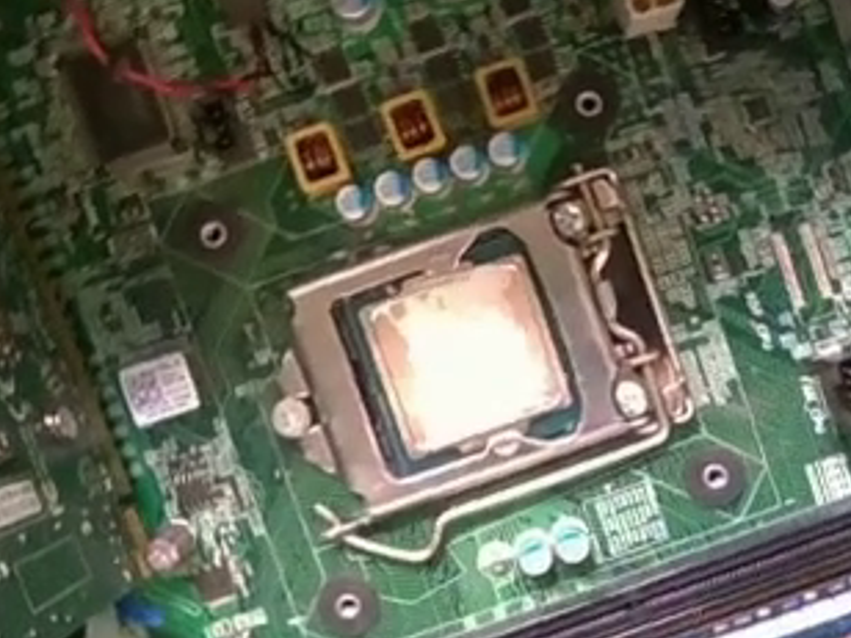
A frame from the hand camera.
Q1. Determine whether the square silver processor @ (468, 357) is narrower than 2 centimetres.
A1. No.

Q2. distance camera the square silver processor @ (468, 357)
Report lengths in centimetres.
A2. 20.4

